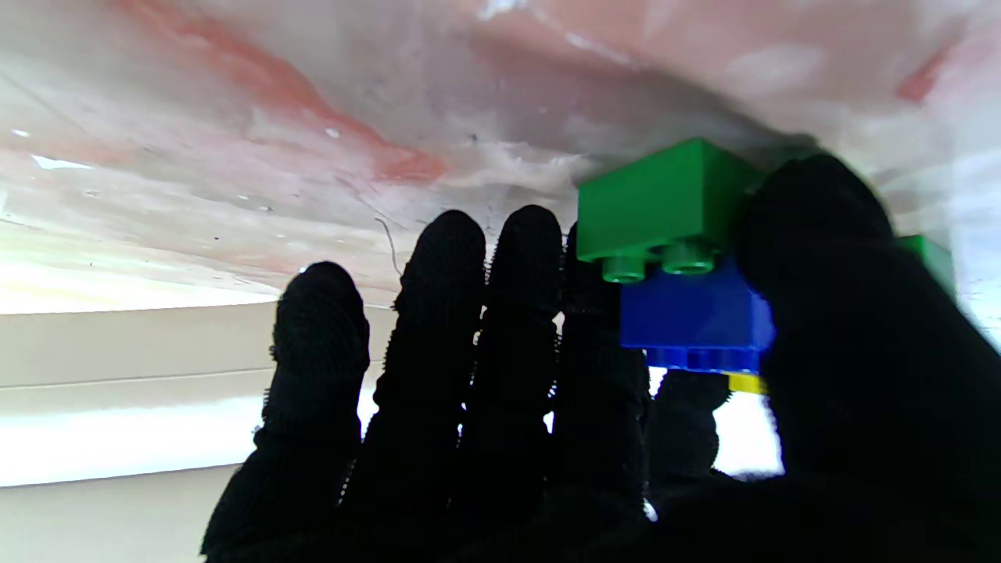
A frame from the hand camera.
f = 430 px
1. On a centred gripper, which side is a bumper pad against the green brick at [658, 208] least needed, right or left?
Left
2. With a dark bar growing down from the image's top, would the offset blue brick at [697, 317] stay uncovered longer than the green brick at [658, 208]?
Yes
